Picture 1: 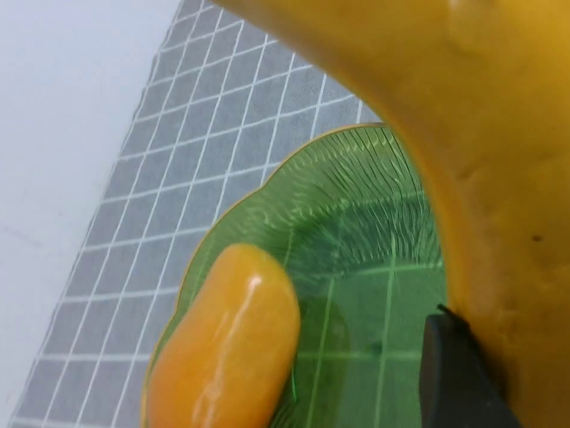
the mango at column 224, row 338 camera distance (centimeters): 28.0
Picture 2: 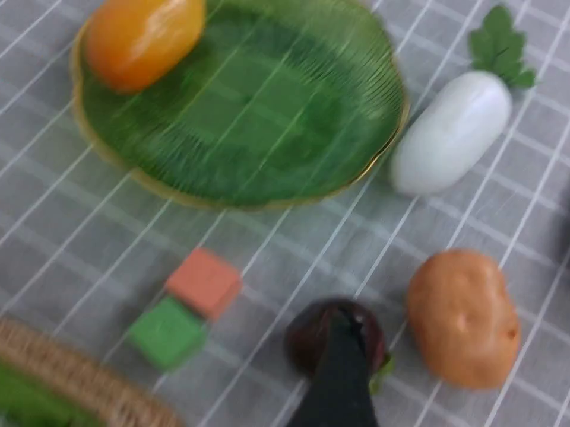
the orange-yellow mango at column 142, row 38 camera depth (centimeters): 41.2
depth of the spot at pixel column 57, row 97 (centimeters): 45.4
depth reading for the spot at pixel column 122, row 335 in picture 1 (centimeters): 42.7
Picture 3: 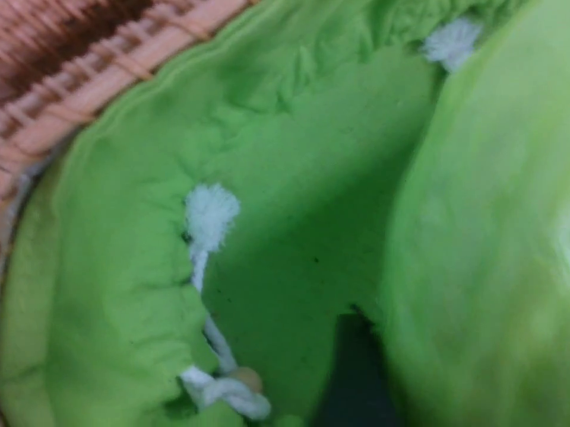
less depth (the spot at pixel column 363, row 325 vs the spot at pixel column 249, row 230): spot at pixel column 363, row 325
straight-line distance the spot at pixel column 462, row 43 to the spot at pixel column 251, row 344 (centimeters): 13.6
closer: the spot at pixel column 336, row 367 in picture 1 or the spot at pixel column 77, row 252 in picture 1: spot at pixel column 336, row 367 in picture 1
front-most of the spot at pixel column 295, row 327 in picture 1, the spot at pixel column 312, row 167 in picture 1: spot at pixel column 295, row 327 in picture 1
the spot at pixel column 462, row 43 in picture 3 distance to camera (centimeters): 20.6
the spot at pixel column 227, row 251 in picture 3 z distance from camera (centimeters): 18.8
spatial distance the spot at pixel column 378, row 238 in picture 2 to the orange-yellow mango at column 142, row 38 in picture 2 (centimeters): 23.6
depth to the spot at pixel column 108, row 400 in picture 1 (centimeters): 39.6
